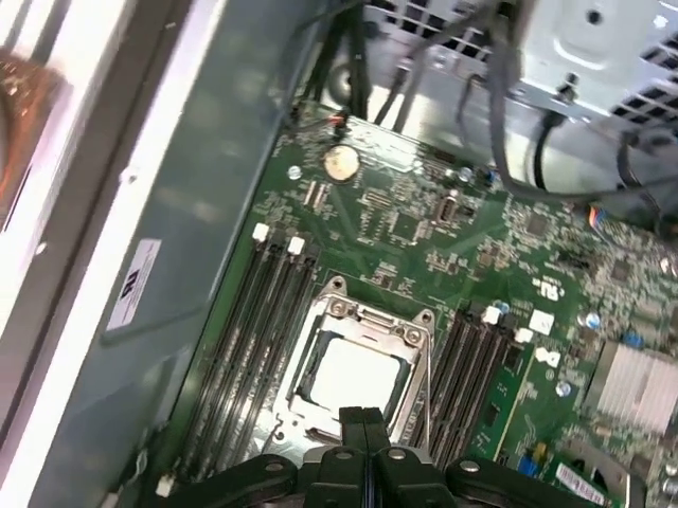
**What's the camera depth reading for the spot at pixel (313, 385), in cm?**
Depth: 23.7 centimetres.

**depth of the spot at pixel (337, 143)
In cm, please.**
24.6 centimetres.

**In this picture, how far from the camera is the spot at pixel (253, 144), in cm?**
21.0 centimetres.

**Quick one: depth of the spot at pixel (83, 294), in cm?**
It's 9.3 centimetres away.

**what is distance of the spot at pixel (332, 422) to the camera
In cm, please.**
That's 23.7 centimetres.

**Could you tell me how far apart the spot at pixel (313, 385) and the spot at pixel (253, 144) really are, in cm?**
Best guess: 13.5 centimetres.

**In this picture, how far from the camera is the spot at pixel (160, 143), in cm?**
Roughly 9.4 centimetres.

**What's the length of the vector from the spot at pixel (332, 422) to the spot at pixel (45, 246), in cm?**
Just about 18.5 centimetres.

